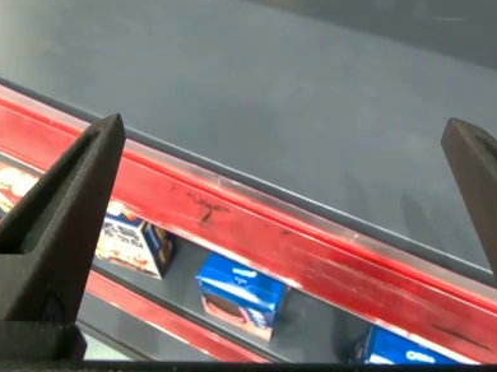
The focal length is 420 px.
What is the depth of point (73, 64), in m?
0.263
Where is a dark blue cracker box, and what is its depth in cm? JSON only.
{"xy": [242, 294], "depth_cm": 42.5}
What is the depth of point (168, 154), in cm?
23.0
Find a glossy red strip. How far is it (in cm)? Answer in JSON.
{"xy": [328, 263], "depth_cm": 21.5}
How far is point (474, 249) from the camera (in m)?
0.199
